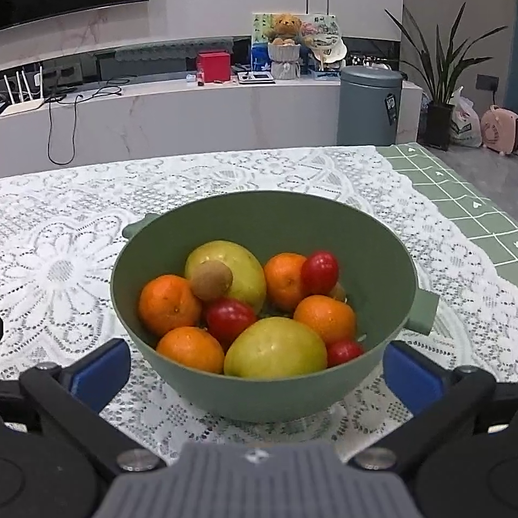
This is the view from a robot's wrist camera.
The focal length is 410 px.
When the green bowl at pixel 271,223 is moved to the yellow-green fruit at pixel 277,347, is the motion up or down in the image?
down
Would the gripper, opening to 1 centimeter, be too small for the red cherry tomato at pixel 319,271? (Y/N)
Y
Using the green bowl at pixel 271,223 as the baseline, is the yellow-green fruit at pixel 277,347 farther from the camera or closer to it?
closer
